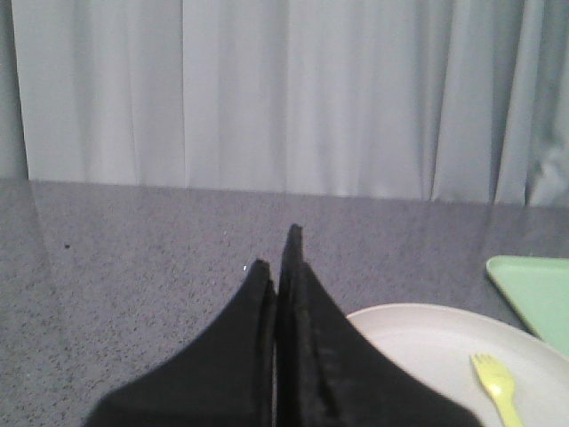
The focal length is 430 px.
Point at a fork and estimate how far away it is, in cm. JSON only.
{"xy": [498, 387], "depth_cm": 34.6}
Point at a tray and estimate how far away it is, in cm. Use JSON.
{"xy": [533, 298], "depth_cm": 48.5}
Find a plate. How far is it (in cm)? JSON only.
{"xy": [427, 348], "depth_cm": 39.3}
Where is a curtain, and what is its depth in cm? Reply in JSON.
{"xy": [268, 89], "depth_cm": 72.7}
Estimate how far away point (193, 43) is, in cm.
70.8
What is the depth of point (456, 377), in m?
0.367
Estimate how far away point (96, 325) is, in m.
0.418
